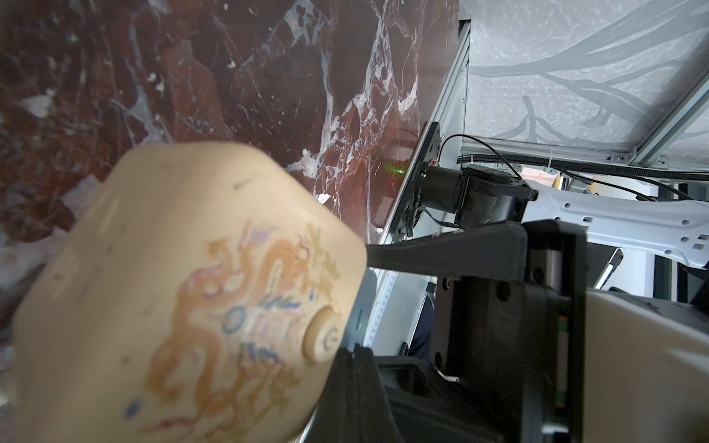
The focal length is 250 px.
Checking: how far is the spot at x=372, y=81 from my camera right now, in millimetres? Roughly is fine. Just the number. 228
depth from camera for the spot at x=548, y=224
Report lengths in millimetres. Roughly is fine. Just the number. 101
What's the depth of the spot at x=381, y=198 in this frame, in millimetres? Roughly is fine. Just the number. 312
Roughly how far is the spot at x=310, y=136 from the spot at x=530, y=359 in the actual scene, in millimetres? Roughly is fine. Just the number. 163
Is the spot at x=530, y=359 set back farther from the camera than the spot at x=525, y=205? No
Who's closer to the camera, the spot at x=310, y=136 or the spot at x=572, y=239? spot at x=572, y=239
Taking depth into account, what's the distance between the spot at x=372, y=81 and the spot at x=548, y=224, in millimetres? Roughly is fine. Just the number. 186
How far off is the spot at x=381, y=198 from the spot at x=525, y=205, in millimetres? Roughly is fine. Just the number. 179
